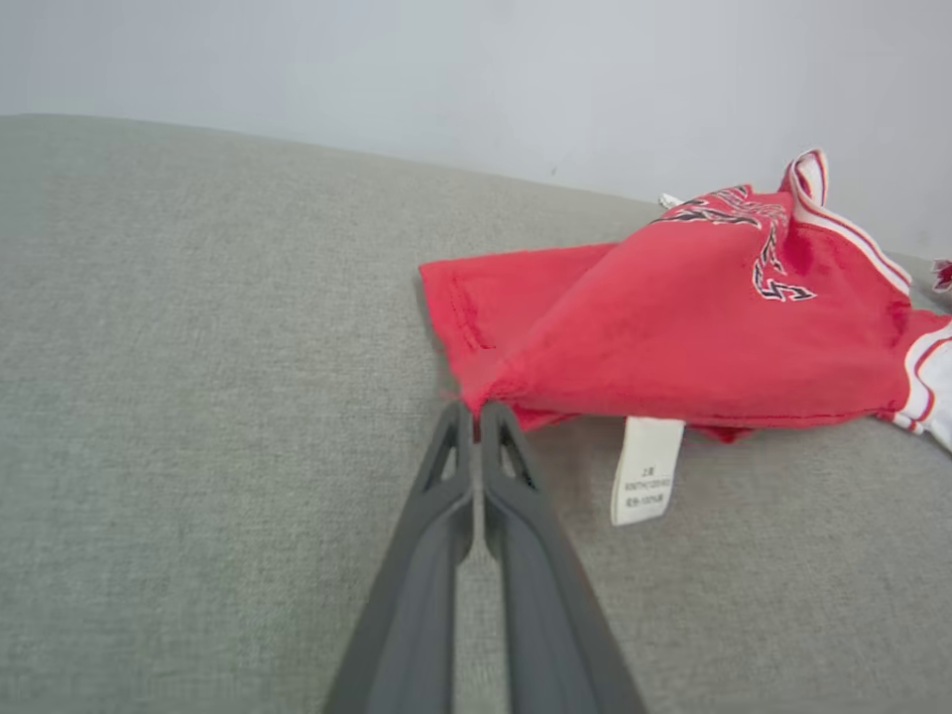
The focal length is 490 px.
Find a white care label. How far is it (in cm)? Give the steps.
Position in the image: (651, 437)
Edges: (636, 522), (656, 418)
Span in pixels = √((656 − 636)² + (522 − 418)²) = 106 px
Real span ≈ 3.3 cm
Depth = focal length × real span / span in pixels = 490 × 3.3 / 106 = 15.3 cm
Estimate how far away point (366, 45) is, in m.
0.54
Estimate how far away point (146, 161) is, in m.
0.30
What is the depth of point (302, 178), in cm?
31.0
